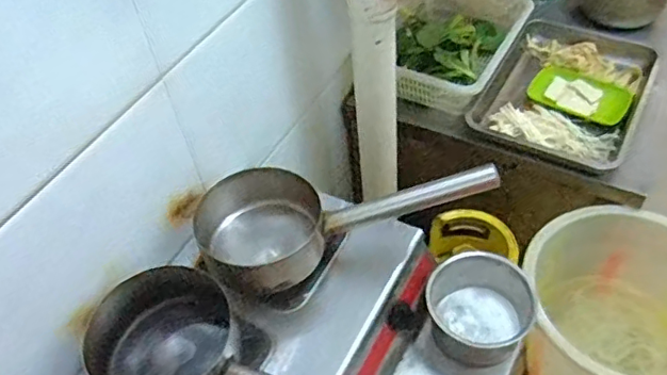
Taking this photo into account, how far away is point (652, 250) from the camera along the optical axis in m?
1.160

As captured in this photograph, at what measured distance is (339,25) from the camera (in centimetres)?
111.8

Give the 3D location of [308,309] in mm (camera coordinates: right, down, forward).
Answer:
(-35, 169, 832)

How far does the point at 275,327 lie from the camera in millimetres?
800

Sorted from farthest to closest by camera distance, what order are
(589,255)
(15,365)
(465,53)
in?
(465,53)
(589,255)
(15,365)

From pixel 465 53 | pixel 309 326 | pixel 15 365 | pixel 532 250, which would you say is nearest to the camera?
pixel 15 365

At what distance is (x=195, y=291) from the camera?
787 millimetres

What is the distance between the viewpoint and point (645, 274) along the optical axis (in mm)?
1150

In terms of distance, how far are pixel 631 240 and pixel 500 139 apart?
1.055 ft

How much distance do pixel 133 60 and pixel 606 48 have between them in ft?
3.137

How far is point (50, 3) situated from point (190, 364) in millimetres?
470

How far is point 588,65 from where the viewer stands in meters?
1.232

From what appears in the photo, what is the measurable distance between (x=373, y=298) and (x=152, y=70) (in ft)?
1.425

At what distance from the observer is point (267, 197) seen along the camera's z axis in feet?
2.872

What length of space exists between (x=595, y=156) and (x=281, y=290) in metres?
0.638

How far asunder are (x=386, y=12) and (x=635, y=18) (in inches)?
27.97

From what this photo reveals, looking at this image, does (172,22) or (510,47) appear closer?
(172,22)

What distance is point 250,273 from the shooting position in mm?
791

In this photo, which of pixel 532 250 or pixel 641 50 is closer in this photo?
pixel 532 250

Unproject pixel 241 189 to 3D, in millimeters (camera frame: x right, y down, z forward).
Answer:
(-132, 2, 858)

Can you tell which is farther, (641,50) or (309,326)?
(641,50)

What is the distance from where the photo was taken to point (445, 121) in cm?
118.4

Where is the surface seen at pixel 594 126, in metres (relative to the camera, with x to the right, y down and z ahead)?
(0.496, -0.117, 1.141)
